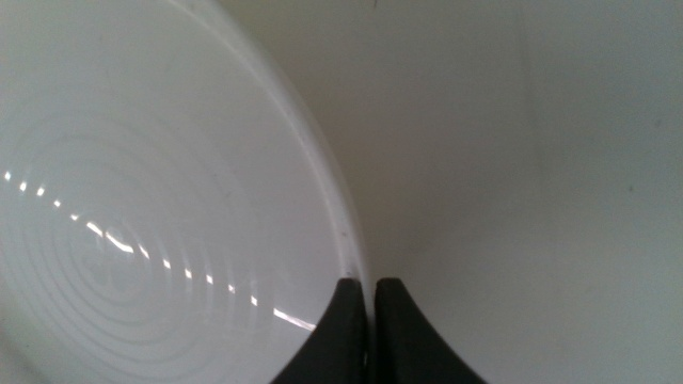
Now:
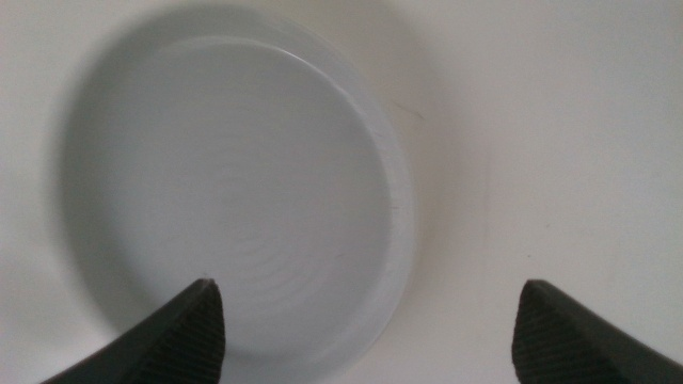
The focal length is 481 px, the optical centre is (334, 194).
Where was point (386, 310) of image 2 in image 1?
hidden
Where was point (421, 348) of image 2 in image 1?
hidden
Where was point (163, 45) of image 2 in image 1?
out of view
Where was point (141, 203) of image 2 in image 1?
out of view
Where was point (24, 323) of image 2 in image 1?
out of view
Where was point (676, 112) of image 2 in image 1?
out of view
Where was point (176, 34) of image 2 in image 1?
out of view
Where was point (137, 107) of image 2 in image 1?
out of view
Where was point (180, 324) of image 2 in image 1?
on the gripper
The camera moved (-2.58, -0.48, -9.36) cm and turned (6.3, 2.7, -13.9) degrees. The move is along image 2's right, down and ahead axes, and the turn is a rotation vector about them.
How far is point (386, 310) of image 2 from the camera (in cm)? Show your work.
In image 1: hidden, so can't triangulate
Estimated depth ≈ 22.7 cm
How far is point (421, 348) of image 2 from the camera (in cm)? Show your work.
In image 1: hidden, so can't triangulate
Estimated depth ≈ 22.6 cm
